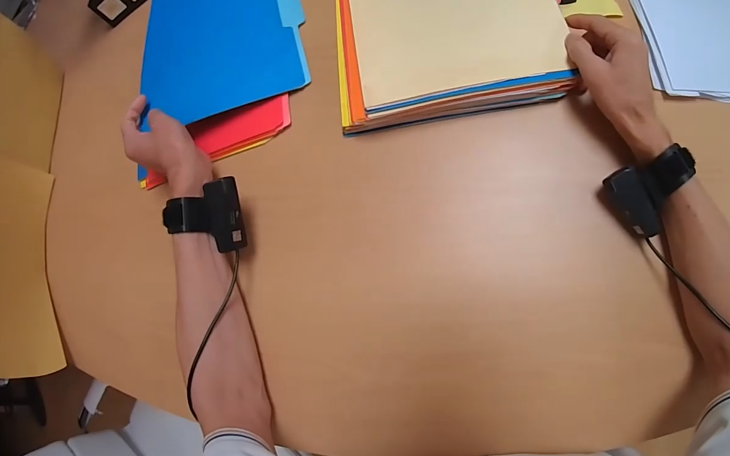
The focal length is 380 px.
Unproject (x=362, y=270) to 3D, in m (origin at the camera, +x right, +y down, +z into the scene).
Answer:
(-0.003, 0.041, 0.363)

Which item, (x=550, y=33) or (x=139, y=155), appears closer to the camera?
(x=550, y=33)

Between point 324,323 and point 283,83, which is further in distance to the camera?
point 283,83

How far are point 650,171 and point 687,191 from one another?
4.1 centimetres

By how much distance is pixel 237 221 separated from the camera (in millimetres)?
358

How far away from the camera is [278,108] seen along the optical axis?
416 mm

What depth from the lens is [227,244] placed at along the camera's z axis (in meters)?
0.357

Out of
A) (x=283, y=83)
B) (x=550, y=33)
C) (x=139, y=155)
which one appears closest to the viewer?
(x=550, y=33)

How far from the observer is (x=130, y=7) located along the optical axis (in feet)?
1.817

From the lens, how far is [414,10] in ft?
1.152

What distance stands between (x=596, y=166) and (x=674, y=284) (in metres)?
0.150

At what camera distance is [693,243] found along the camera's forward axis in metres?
0.237

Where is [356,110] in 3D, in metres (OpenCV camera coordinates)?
(-0.009, -0.115, 0.361)

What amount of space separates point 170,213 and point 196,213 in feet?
0.098

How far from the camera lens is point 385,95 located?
1.133 ft

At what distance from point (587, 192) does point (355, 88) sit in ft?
0.832

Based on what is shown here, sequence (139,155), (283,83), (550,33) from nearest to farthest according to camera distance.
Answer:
(550,33) < (139,155) < (283,83)

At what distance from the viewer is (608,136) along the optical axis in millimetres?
323

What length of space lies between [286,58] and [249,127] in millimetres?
95

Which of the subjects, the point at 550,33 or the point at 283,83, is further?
the point at 283,83

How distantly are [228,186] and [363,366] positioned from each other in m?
0.216

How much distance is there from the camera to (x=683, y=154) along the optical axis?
23.9 centimetres

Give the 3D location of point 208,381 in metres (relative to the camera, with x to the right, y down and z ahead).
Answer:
(-0.152, 0.152, 0.322)
